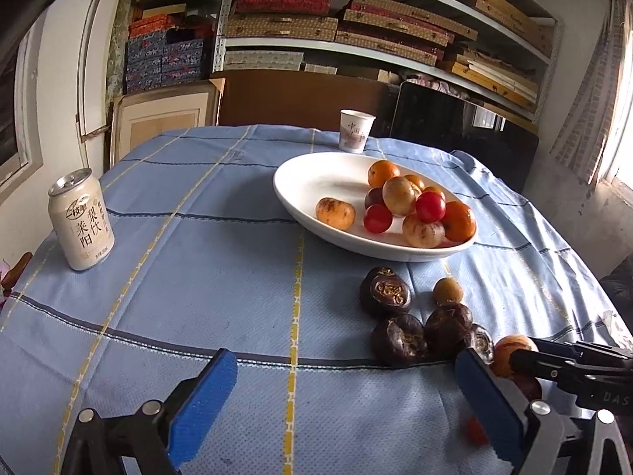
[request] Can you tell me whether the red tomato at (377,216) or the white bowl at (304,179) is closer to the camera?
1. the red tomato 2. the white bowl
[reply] 1
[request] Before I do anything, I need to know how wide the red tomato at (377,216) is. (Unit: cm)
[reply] 3.1 cm
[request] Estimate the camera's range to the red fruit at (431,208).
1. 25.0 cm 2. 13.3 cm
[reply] 1
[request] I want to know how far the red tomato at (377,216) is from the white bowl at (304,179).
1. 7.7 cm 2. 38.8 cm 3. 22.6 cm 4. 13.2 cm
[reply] 4
